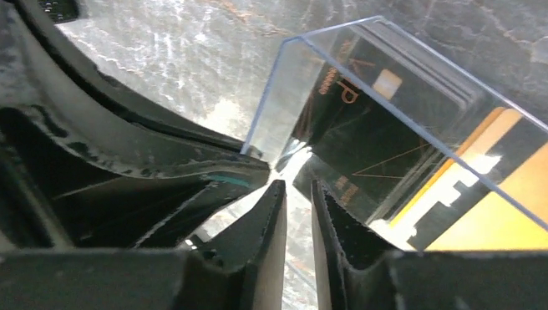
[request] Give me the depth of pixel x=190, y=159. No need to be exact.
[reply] It's roughly 11 cm from the lens.
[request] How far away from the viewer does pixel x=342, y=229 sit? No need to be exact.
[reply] Looks like 9 cm.
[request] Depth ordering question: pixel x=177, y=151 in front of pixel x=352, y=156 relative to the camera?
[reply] Yes
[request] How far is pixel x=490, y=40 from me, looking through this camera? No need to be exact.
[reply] About 13 cm from the camera.
